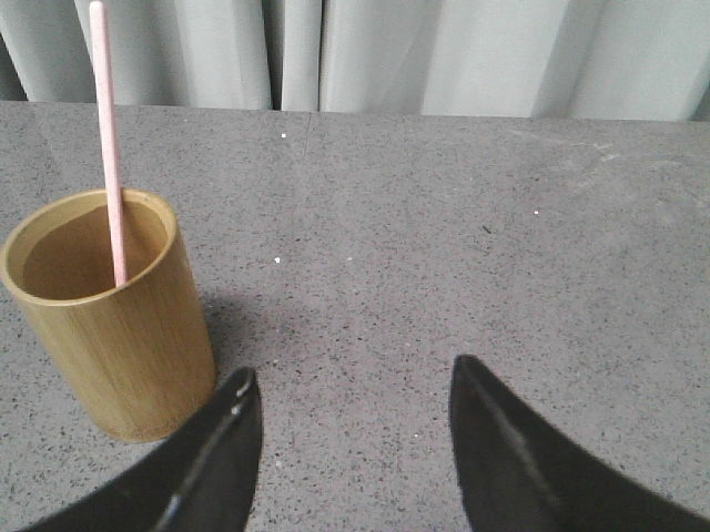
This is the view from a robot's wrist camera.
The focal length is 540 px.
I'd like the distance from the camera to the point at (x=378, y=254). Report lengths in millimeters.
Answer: Approx. 445 mm
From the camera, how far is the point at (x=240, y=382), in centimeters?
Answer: Approx. 10.1 cm
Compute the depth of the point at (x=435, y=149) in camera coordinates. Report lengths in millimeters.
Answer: Approx. 557 mm
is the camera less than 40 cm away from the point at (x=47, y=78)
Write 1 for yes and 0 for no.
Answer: 0
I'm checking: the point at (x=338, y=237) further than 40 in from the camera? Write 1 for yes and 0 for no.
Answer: 0
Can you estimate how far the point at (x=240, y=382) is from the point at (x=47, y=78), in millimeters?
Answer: Approx. 632 mm
